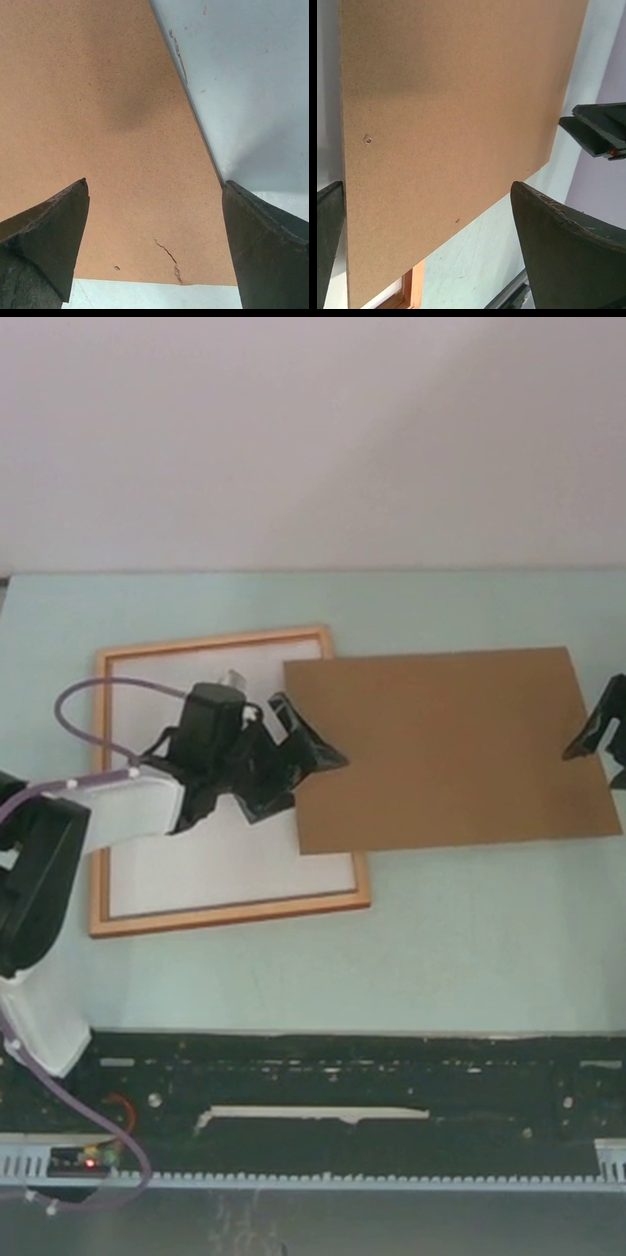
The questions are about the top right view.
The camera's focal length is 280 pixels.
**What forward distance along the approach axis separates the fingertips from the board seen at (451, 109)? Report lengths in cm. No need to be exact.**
8 centimeters

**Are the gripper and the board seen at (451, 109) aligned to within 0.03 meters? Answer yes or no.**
yes

